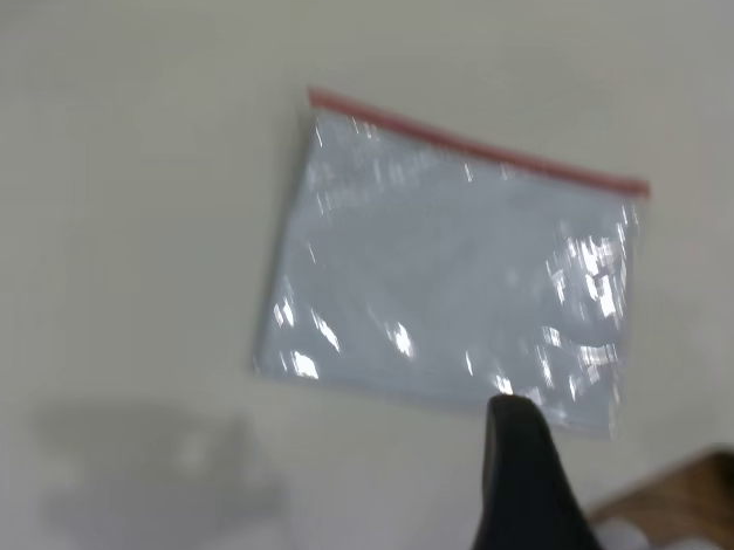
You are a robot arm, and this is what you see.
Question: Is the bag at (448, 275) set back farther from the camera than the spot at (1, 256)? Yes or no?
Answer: yes

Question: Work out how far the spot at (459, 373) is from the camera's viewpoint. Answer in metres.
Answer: 0.597 m

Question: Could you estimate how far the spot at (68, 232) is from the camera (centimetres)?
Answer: 53.5 cm

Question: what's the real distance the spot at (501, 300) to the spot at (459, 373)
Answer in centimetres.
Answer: 7.5 cm

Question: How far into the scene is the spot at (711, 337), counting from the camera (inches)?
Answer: 26.1 in

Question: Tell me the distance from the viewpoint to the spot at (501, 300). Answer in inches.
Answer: 24.3 in

